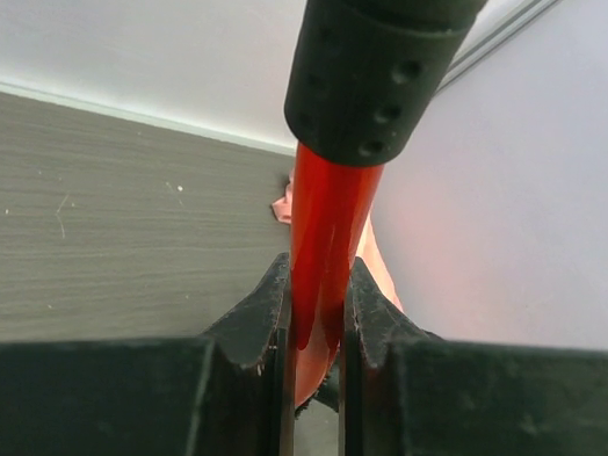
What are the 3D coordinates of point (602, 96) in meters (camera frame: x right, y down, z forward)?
(0.468, -0.205, 0.681)

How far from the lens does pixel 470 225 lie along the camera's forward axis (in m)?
0.82

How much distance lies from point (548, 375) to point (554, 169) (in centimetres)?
80.6

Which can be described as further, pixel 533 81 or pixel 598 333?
pixel 533 81

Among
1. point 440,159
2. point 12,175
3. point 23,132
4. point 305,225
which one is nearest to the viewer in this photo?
point 305,225

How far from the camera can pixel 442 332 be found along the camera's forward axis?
0.85m

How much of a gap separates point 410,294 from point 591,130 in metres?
0.43

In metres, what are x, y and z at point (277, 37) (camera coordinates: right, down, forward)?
(-0.037, -0.270, 0.637)

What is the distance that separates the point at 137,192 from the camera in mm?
592

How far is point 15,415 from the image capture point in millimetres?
32

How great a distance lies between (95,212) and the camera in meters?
0.54

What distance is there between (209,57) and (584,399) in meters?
0.66

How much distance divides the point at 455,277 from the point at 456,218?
110 mm

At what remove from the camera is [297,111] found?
2.53 inches

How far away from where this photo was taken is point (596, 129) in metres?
0.69

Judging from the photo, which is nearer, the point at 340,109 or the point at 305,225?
the point at 340,109

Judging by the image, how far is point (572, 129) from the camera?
2.328 ft

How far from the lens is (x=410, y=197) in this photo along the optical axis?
2.964 feet

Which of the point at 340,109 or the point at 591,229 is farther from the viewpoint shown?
the point at 591,229

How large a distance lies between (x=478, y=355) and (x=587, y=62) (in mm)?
841

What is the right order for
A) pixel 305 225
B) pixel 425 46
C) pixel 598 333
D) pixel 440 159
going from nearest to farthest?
pixel 425 46
pixel 305 225
pixel 598 333
pixel 440 159

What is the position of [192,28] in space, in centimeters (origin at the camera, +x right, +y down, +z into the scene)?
(-14.2, -25.3, 57.1)

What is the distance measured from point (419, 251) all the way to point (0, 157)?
0.69 metres
